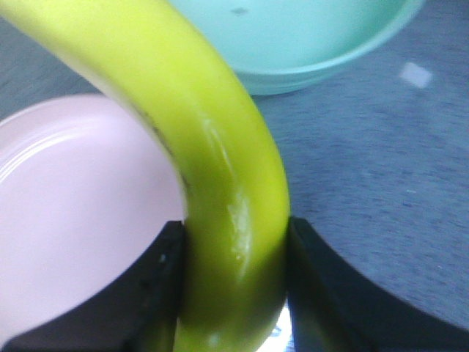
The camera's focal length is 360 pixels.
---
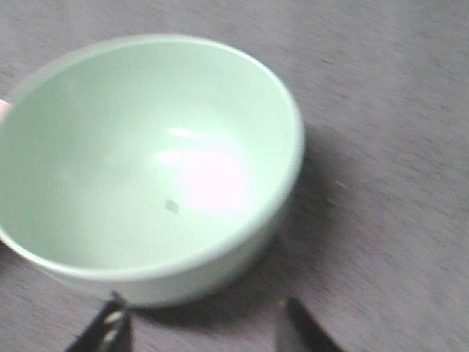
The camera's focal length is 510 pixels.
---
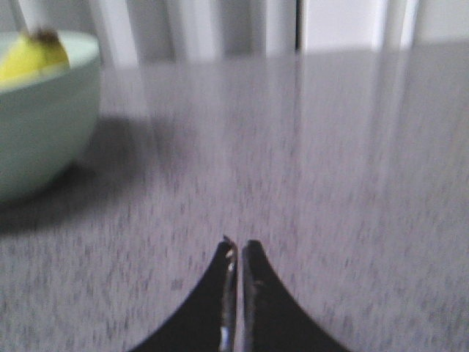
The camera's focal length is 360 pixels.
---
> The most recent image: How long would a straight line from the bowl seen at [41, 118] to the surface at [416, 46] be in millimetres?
583 mm.
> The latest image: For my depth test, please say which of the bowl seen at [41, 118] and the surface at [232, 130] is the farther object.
The surface at [232, 130].
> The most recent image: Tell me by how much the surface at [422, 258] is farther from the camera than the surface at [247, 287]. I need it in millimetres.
105 mm.
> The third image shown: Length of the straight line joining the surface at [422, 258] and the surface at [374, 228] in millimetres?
30 mm.
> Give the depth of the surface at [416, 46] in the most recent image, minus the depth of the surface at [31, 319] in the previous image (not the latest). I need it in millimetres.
257 mm.
